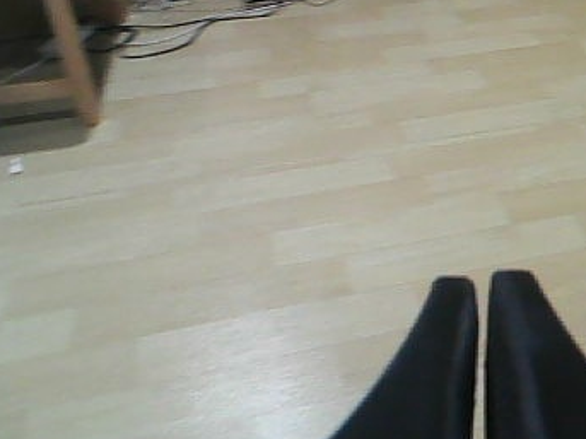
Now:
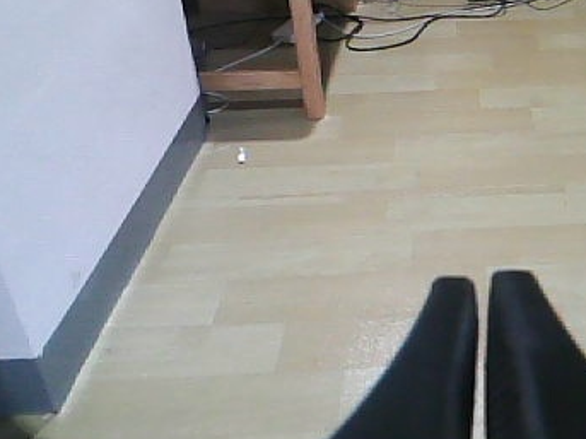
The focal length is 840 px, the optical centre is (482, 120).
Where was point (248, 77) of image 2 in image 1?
[15, 91]
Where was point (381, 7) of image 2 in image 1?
[154, 15]
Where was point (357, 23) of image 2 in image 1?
[129, 32]
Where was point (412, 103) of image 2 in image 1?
[192, 101]
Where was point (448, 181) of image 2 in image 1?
[232, 166]
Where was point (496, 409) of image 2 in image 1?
on the gripper
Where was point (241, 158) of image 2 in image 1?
[15, 169]
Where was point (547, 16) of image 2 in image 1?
[322, 11]
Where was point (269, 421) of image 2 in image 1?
[65, 394]
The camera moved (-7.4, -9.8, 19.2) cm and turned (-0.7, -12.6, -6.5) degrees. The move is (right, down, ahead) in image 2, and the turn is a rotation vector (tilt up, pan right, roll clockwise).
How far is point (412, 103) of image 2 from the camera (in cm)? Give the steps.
Same point in image 1: (192, 101)
Lens distortion: small
Without the rotation = (192, 101) rotated by (0.7, 12.6, 6.5) degrees = (391, 71)
Shift in y = 71 - 103 = -32 px
Pixels from centre = 71 - 120 = -49 px
Depth = (focal length * move down - pixels from centre * move ahead) / shift = (840 * (-9.8) - (-49) * 19.2) / (-32) = (-8232 - (-940.8)) / (-32) = -7291.2 / (-32) = 227.8 cm
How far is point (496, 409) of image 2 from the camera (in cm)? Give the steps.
Same point in image 1: it moves with the camera, so can't triangulate
Depth by eye ~ 10.2 cm
